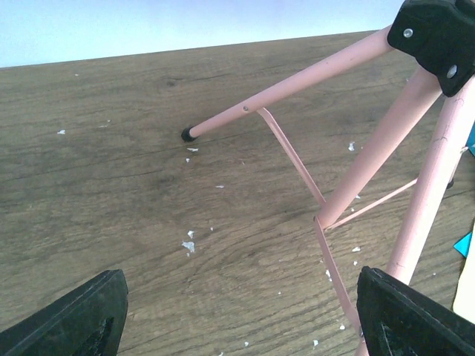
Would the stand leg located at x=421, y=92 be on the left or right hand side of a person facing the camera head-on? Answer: left
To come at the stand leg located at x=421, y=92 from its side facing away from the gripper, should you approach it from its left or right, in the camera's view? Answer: right
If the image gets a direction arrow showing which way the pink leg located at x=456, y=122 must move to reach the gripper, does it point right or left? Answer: left
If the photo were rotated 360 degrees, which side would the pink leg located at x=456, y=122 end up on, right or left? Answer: right
